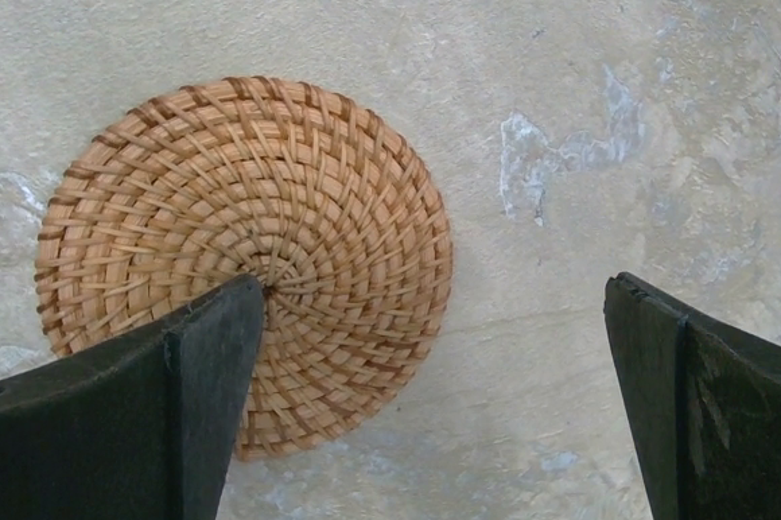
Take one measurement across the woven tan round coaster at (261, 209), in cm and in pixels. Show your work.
Physical size ≈ 10.8 cm
Edge pixels: (78, 156), (428, 352)
Apparent size = √((428 − 78)² + (352 − 156)²) = 401 px
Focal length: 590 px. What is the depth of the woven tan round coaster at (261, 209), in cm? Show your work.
Distance = focal length × physical size / apparent size = 590 × 10.8 / 401 = 15.9 cm
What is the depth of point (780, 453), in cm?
7.4
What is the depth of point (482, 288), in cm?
18.8
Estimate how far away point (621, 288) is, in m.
0.138
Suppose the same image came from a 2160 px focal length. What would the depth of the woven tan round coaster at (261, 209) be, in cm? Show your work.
Distance = focal length × physical size / apparent size = 2160 × 10.8 / 401 = 58.2 cm
